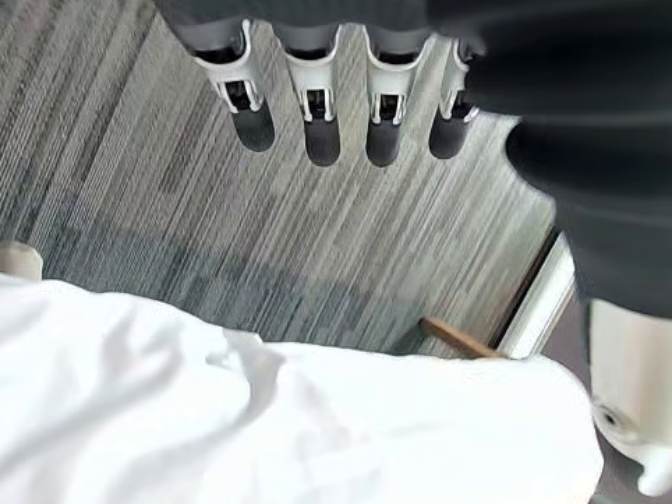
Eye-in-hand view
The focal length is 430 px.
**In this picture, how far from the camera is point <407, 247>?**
1.118 metres

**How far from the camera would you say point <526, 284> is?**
1.428 metres

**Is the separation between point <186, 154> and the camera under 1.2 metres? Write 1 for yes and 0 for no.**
1

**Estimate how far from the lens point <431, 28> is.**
0.068 metres

